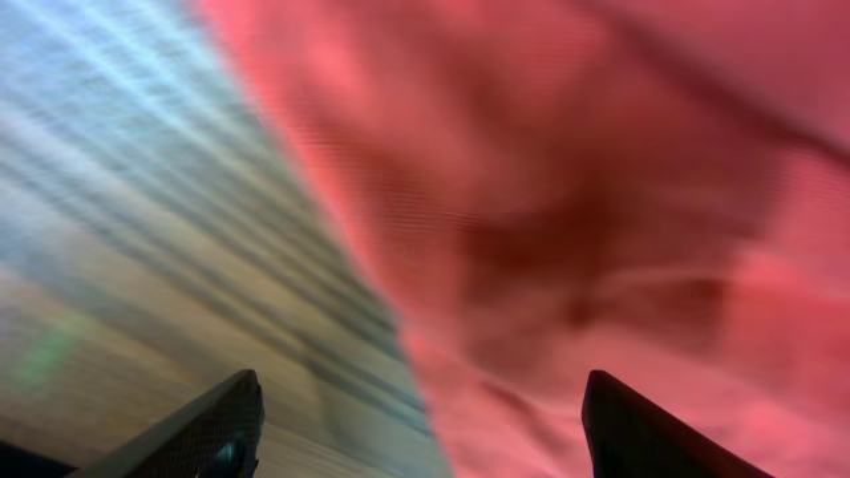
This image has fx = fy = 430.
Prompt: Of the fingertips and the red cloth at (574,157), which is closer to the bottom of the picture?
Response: The fingertips

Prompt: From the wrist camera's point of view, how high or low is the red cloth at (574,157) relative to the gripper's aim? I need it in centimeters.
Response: Up by 5.0cm

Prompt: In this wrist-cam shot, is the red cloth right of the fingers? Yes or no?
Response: Yes

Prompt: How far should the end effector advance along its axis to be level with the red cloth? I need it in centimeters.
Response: 1.2cm

